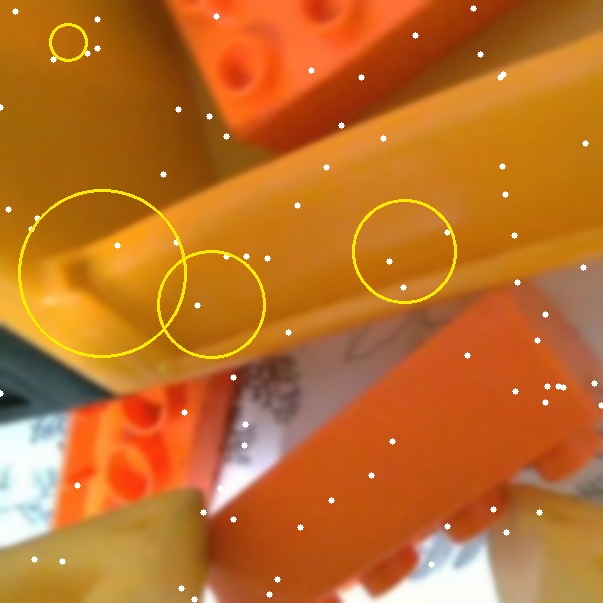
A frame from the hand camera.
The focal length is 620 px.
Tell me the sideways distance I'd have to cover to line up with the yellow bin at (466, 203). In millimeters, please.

12 mm to the right.

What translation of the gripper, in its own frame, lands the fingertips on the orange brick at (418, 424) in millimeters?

9 mm to the right / 17 mm up / 0 mm back.

